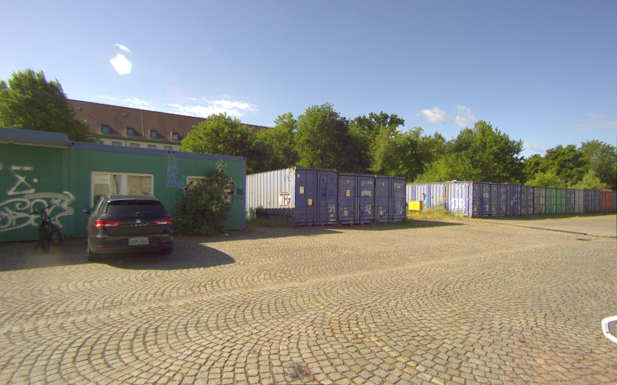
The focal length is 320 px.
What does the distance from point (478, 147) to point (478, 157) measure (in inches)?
385

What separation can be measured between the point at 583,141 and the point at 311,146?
75842 millimetres

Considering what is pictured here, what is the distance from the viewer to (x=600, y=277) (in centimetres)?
601

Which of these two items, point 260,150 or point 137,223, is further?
point 260,150

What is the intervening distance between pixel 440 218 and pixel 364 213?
6377 millimetres

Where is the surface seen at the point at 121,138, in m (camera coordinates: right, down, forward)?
(-35.57, -10.18, 59.33)

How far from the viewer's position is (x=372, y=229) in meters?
13.7

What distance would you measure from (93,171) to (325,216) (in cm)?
948

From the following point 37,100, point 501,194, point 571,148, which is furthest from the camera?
point 571,148

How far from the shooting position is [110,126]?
6054 centimetres

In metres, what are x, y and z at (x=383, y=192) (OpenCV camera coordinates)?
(4.05, -0.10, 17.71)

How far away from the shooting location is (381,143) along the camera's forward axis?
49.0m

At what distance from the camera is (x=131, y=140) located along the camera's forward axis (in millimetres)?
60471

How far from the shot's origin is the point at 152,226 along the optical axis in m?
6.85

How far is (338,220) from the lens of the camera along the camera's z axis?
15.9m

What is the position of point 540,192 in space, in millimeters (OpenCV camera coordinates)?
(21269, -176, 29296)

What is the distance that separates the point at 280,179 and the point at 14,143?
9557mm

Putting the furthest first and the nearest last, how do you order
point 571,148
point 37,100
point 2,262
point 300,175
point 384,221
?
point 571,148 > point 37,100 > point 384,221 > point 300,175 > point 2,262

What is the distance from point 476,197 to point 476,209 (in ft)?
2.90

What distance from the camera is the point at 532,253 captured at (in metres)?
8.73

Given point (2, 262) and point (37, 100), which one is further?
point (37, 100)

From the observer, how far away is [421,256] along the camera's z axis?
8279mm

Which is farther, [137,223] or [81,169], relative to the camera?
[81,169]
